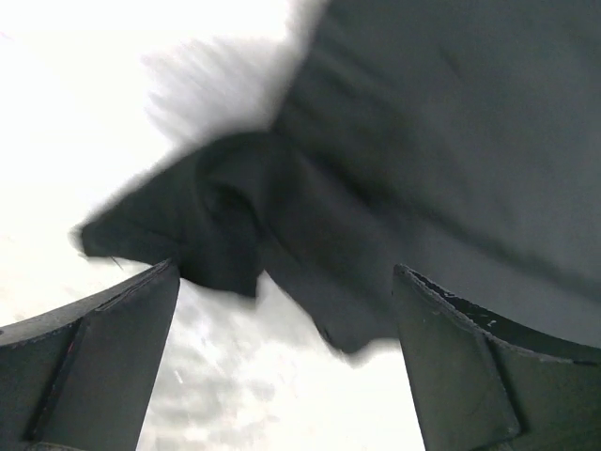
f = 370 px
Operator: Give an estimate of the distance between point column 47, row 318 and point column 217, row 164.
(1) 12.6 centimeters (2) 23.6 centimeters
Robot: 1
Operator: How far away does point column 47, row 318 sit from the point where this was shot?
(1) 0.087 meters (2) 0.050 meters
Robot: 1
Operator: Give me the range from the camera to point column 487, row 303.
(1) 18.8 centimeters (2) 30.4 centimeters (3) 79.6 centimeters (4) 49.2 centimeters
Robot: 2
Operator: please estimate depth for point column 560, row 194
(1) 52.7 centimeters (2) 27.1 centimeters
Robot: 2
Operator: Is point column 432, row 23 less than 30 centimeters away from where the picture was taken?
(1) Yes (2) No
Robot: 1
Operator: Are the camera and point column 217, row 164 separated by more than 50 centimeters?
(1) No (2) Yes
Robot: 1
